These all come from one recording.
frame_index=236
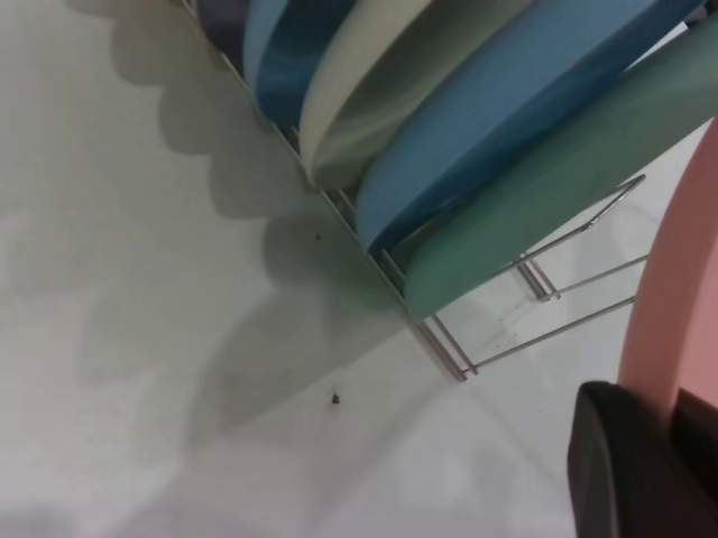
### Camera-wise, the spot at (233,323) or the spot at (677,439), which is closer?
the spot at (677,439)

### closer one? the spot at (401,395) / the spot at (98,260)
the spot at (98,260)

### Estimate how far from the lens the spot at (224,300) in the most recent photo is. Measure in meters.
0.334 m

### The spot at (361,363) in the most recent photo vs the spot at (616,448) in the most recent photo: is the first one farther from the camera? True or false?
true

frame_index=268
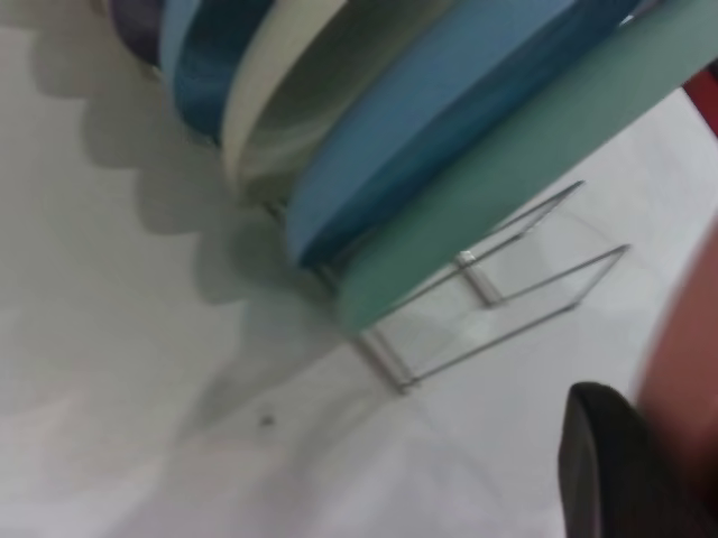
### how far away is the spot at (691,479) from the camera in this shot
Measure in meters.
0.099 m

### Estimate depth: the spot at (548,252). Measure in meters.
0.458 m

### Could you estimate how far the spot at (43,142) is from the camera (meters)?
0.324 m

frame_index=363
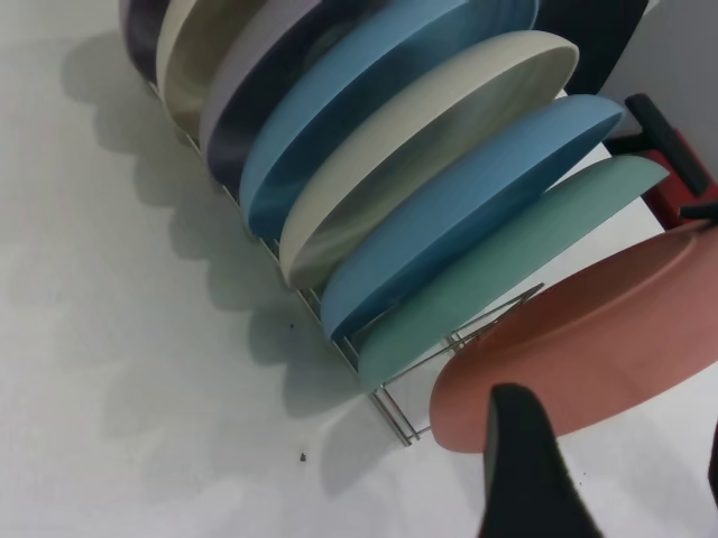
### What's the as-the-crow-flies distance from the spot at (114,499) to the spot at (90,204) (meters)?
0.173 m

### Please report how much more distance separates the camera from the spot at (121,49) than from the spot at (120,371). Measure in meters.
0.088 m

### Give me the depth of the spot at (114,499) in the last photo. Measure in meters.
0.359 m

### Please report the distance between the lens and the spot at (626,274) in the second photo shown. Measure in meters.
0.488 m

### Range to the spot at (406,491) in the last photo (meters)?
0.445 m

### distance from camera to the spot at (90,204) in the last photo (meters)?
0.417 m

